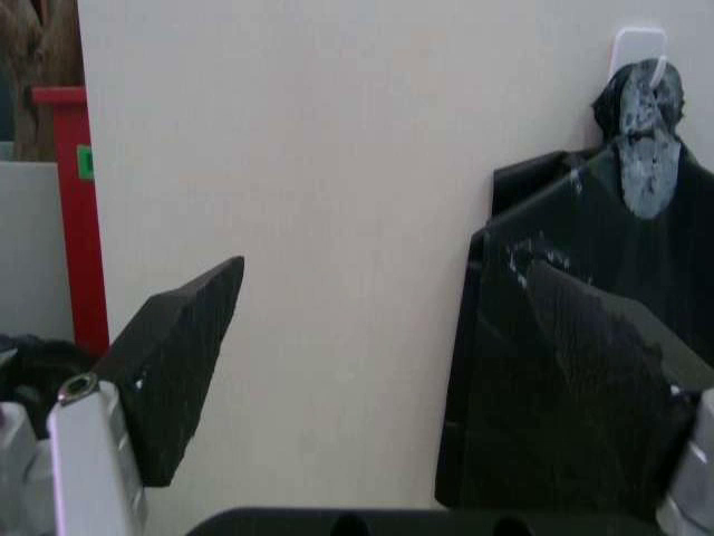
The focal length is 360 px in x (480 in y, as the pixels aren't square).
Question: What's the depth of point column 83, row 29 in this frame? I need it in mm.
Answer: 392

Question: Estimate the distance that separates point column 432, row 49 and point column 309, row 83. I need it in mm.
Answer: 133

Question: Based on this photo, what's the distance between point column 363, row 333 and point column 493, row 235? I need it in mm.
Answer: 171

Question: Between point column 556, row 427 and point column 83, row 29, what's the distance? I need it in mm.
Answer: 617

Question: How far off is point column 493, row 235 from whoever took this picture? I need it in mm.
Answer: 382

